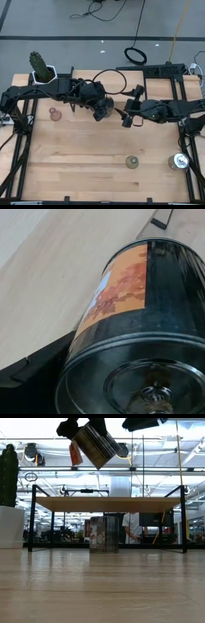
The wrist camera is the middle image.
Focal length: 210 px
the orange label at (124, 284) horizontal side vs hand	Left.
